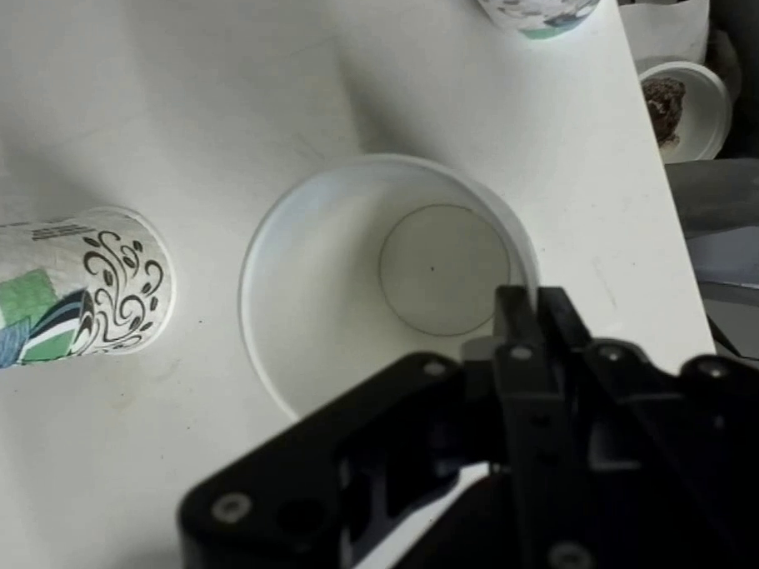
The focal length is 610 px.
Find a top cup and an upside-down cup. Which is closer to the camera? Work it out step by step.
Top cup: pixel (328, 301), depth ≈ 23.1 cm
Upside-down cup: pixel (87, 290), depth ≈ 29.9 cm
Depths: 23.1 < 29.9
Closer: top cup
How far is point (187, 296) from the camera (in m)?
0.357
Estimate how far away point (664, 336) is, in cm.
30.6
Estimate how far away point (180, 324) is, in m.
0.360
